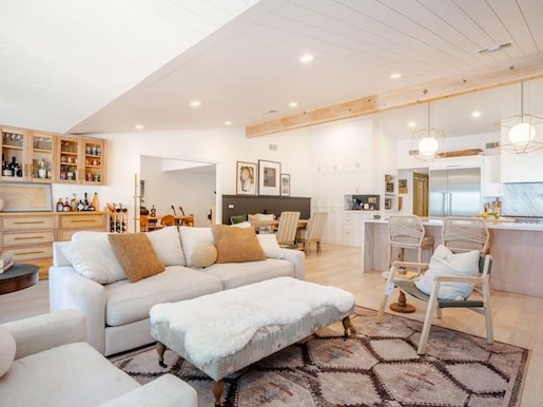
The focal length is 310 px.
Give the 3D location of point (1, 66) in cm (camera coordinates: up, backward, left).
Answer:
(114, -274, 224)

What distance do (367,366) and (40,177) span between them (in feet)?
16.8

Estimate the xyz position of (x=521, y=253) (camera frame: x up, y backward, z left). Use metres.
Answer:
(-0.63, -3.68, -3.17)

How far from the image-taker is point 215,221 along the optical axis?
7.60 meters

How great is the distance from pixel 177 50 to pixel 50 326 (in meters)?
2.01

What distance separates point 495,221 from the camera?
13.6 ft

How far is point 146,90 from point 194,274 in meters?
1.94

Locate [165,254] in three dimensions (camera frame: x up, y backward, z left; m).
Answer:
(-0.51, -3.14, 1.05)

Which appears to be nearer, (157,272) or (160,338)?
(160,338)

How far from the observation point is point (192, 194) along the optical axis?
10.6 metres

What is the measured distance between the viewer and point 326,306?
2.23 meters

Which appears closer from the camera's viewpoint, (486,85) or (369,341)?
(369,341)

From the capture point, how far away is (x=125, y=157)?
574 centimetres

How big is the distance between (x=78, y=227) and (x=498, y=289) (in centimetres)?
603

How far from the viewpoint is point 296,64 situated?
10.1 ft

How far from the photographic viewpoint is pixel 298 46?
2.65 meters

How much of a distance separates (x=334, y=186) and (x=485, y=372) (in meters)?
6.87

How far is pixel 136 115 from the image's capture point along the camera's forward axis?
435 cm

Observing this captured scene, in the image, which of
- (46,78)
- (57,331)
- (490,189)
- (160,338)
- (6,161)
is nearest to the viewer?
(57,331)

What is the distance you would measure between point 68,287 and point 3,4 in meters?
1.81

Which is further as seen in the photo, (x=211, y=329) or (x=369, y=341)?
(x=369, y=341)

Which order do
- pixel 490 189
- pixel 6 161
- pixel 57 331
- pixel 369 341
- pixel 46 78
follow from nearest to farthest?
pixel 57 331
pixel 369 341
pixel 46 78
pixel 6 161
pixel 490 189

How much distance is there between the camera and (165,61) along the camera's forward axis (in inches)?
102
